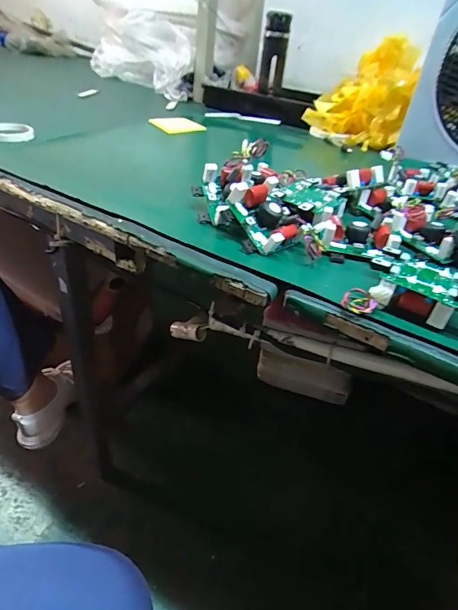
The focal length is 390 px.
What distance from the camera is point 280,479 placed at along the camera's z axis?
3.332 ft

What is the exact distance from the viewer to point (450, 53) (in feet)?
2.44

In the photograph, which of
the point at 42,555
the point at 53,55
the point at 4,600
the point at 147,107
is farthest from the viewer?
the point at 53,55

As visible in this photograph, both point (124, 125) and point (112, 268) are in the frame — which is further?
point (124, 125)

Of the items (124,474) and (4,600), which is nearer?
(4,600)

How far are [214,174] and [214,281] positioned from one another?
17.6cm

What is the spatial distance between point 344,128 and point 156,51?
0.68m

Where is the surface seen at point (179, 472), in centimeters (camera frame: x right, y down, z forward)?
(-12.8, 42.8, 99.0)

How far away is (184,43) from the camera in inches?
44.86

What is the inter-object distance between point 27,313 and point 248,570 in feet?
2.33

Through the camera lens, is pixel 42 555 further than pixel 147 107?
No

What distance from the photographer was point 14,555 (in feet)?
1.08

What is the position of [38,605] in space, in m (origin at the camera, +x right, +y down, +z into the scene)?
(-0.149, 0.234, 0.302)

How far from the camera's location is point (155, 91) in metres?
1.27

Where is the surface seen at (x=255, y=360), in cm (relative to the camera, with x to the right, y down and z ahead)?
(7.2, 15.1, 106.3)

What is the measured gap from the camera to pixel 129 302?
1147mm

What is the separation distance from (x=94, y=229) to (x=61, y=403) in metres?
0.48

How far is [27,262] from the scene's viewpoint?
0.96 m

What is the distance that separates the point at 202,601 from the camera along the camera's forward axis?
81.8 centimetres

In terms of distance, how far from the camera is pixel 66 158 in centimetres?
166.1

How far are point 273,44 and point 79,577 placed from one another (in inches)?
44.32

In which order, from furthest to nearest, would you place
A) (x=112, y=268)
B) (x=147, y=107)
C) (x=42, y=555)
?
(x=147, y=107), (x=112, y=268), (x=42, y=555)

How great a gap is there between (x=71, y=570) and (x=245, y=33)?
1443 millimetres
